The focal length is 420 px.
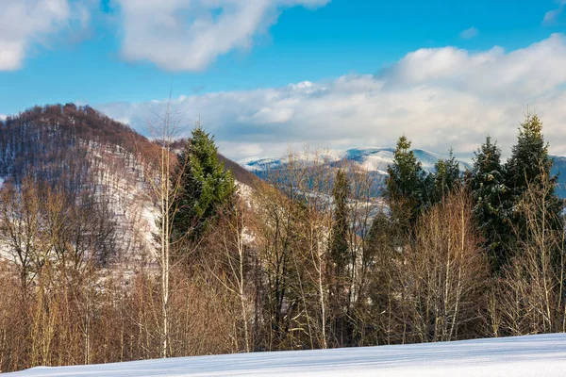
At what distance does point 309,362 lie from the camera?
436cm

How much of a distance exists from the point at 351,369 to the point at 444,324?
15.3 m

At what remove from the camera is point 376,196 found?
2652cm

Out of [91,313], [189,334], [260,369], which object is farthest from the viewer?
[91,313]

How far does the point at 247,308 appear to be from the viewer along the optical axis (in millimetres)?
20344

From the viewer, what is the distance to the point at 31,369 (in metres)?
5.54

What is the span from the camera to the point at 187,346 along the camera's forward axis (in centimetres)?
1398

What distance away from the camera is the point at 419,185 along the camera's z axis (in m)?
29.6

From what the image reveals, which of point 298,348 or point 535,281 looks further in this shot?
point 298,348

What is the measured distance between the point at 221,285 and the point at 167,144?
438 inches

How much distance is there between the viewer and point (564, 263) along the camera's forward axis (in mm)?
19234

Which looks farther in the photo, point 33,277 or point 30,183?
point 30,183

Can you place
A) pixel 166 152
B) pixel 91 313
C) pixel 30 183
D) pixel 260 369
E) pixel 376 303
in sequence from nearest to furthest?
pixel 260 369
pixel 166 152
pixel 91 313
pixel 376 303
pixel 30 183

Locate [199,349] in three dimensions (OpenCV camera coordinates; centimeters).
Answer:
(-292, 562, 1455)

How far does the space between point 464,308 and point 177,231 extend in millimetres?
15249

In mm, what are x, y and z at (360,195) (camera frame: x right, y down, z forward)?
(4734, 430, 25328)

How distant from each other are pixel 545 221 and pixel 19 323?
2203cm

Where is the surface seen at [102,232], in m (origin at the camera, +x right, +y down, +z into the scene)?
(-13.31, 3.23, 30.67)

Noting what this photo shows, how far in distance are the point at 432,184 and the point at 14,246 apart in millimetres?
27081

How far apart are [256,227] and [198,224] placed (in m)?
4.09

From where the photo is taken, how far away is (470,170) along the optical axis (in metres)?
27.6

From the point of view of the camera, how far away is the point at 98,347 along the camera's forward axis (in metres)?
18.7

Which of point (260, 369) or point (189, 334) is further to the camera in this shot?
point (189, 334)
